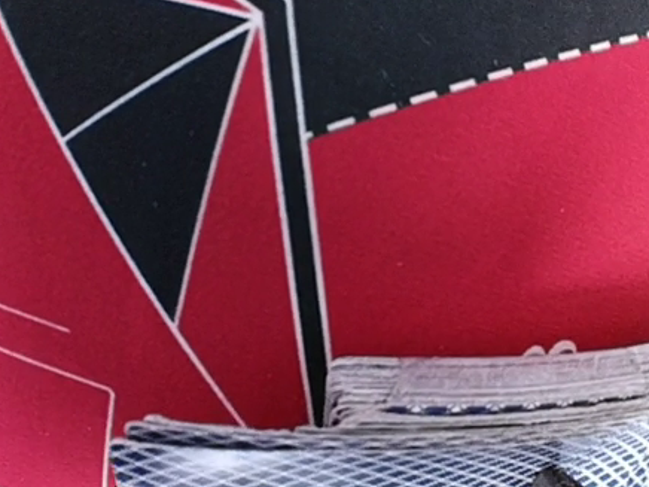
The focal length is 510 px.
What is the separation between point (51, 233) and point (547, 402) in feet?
0.334

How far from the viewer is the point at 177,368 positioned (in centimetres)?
9.5

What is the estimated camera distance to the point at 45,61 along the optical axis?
0.263 feet

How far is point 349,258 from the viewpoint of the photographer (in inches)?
3.57

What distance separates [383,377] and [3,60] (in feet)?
0.314

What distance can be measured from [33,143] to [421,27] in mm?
74

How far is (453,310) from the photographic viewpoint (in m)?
0.094

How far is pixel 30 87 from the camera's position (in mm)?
81

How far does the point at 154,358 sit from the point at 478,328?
0.064m

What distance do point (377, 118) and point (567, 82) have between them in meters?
0.037

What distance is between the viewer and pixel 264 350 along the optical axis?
0.095 metres

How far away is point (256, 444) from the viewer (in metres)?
0.091

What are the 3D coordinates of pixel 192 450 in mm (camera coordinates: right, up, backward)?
(-25, -40, -90)

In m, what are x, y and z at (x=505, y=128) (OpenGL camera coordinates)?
(0.033, 0.021, -0.086)

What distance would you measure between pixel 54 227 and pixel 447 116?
0.076 m

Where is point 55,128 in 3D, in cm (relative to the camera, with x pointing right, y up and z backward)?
(-5.0, 2.1, -8.3)

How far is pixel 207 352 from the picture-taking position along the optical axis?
0.310 ft

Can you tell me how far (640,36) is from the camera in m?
0.082
